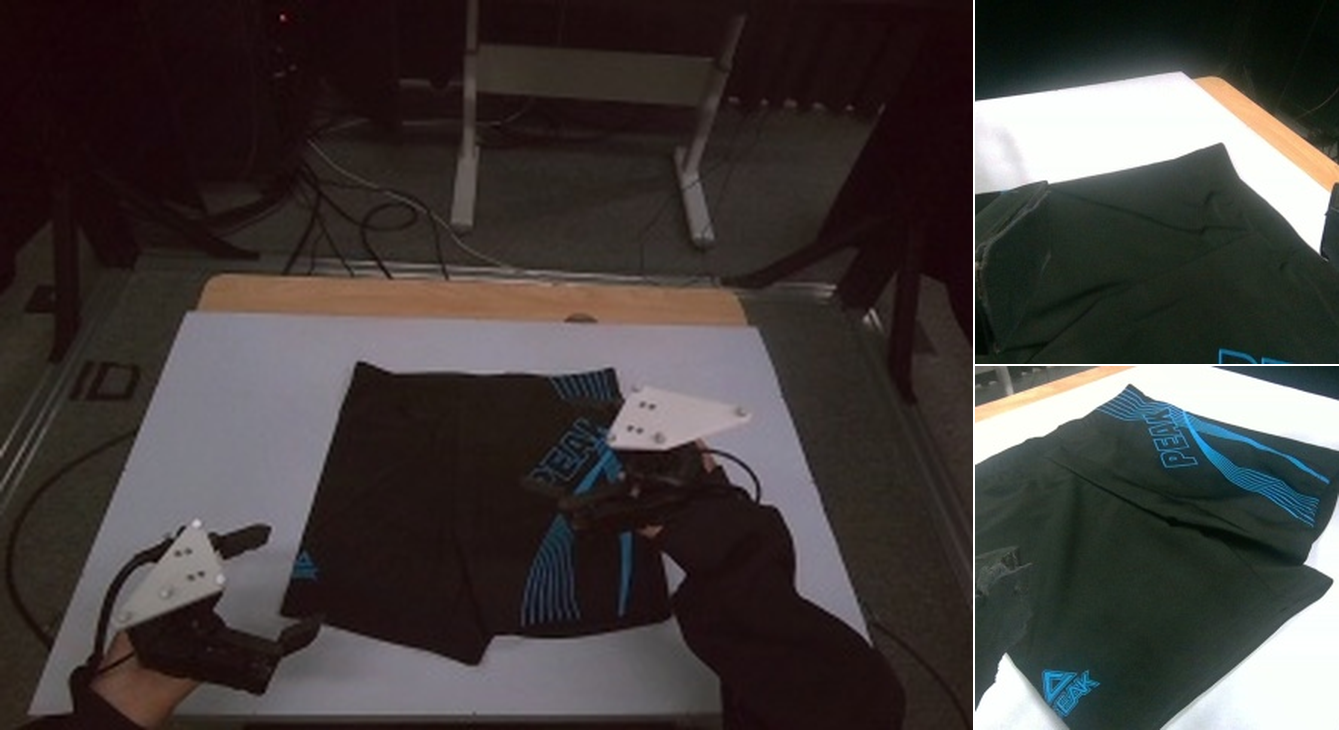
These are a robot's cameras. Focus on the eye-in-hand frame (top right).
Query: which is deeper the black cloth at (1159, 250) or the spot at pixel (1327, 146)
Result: spot at pixel (1327, 146)
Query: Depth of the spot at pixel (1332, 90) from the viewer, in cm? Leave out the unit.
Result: 139.4
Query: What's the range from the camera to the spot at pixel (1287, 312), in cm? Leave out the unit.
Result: 29.4
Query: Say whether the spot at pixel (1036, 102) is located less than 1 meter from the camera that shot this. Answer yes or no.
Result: Yes.
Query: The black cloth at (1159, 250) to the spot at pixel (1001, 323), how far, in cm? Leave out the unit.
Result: 26.6
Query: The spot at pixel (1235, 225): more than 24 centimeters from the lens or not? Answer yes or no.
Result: Yes.
